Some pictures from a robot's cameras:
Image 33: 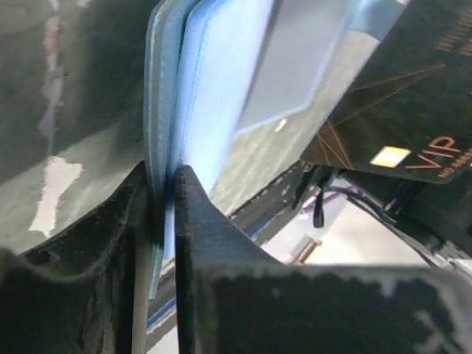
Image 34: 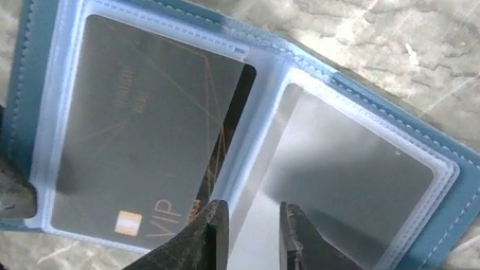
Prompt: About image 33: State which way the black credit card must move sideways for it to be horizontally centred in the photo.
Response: Left.

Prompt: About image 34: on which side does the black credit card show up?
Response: Left.

